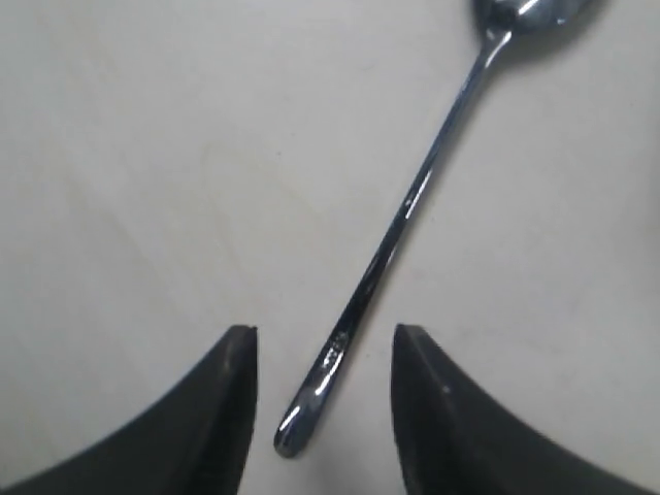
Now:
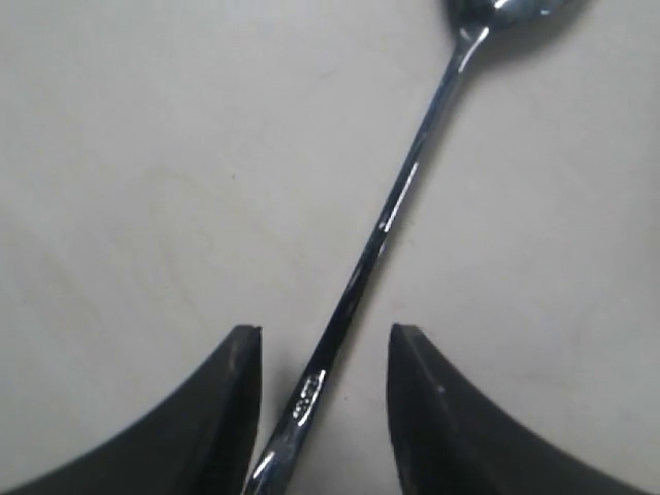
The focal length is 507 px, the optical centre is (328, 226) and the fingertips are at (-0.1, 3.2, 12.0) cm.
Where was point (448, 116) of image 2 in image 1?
[471, 109]
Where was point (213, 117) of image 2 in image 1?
[264, 98]
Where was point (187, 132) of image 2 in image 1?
[240, 110]
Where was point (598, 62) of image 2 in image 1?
[605, 66]
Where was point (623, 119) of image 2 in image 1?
[625, 118]
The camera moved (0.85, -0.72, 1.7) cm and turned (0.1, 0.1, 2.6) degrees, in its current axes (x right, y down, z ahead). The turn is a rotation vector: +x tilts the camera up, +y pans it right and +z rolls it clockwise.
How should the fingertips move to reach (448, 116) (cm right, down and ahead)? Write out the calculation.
In image 1: (471, 109)
Lens distortion: small, but the parallax is too slight for a reliable depth
Depth: about 12.9 cm
Right of the camera = (x - centre x) * depth / focal length = (448 - 328) * 12.9 / 507 = 3.1 cm
Down from the camera = (y - centre y) * depth / focal length = (116 - 226) * 12.9 / 507 = -2.8 cm
Offset = (right, down, depth) - fingertips = (3.1, -2.8, 12.9) - (-0.1, 3.2, 12.0) = (3.2, -6.0, 0.9) cm
Is that point where the fingertips would close? no
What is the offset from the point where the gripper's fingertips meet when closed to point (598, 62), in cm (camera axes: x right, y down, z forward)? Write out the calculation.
In image 1: (605, 66)
Lens distortion: small
Corrected for the turn = (605, 66) rotated by (-0.1, -0.1, -2.6) degrees = (596, 55)
Disparity in y = 55 - 62 = -7 px, too small to triangulate
Depth: about 12.2 cm
Right of the camera = (x - centre x) * depth / focal length = (598 - 328) * 12.2 / 507 = 6.5 cm
Down from the camera = (y - centre y) * depth / focal length = (62 - 226) * 12.2 / 507 = -3.9 cm
Offset = (right, down, depth) - fingertips = (6.5, -3.9, 12.2) - (-0.1, 3.2, 12.0) = (6.6, -7.1, 0.2) cm
Is that point where the fingertips would close? no
